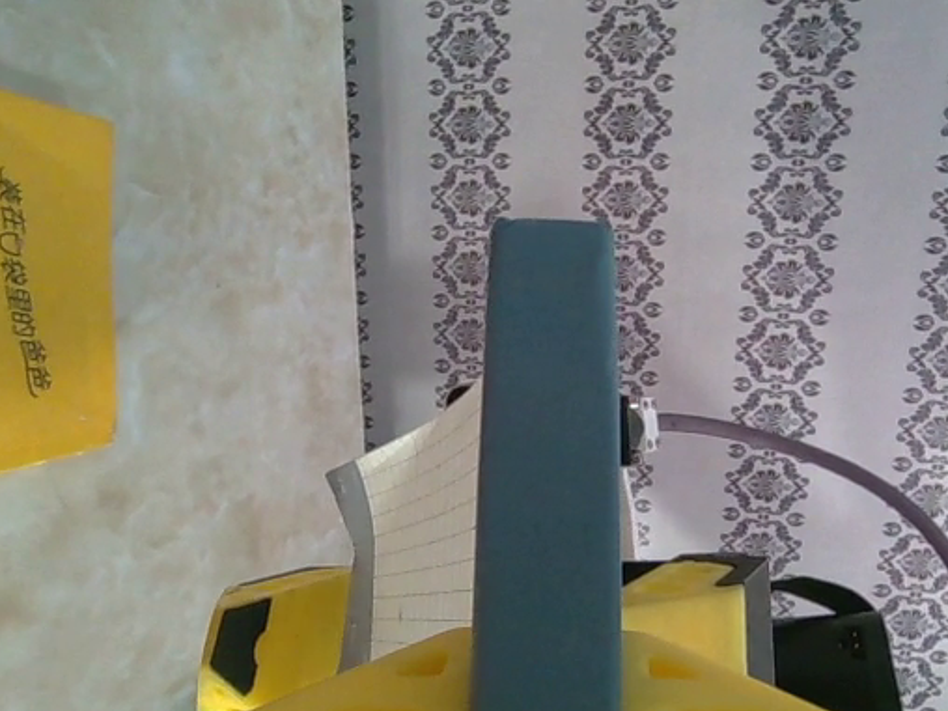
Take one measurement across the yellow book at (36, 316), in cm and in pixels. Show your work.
Actual size ≈ 14.1 cm
Endpoints: (36, 101), (36, 463)
Size in pixels = 463 − 101 = 362 px
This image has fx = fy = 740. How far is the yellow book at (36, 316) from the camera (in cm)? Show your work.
Depth = focal length × actual size / size in pixels = 740 × 14.1 / 362 = 28.8 cm
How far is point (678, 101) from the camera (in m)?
0.576
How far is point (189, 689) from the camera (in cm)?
41.9
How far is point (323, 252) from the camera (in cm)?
53.6
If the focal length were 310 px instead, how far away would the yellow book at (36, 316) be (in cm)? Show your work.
Depth = focal length × actual size / size in pixels = 310 × 14.1 / 362 = 12.1 cm
